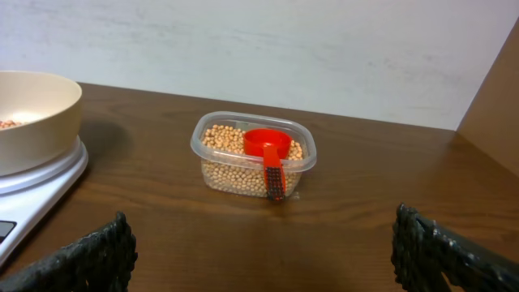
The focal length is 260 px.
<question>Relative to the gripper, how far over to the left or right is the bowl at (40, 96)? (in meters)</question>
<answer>Left: 0.288 meters</answer>
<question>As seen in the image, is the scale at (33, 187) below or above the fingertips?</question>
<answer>Above</answer>
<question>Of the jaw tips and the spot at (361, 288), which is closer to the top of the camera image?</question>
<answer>The jaw tips</answer>
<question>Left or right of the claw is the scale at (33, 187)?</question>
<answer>Left</answer>
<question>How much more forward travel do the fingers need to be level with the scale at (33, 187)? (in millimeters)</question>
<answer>163 millimeters</answer>
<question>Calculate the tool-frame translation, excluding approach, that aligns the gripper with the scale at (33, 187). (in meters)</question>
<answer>Left: 0.243 meters and down: 0.088 meters</answer>
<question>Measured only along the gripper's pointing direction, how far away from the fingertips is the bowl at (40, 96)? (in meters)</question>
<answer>0.267 meters</answer>
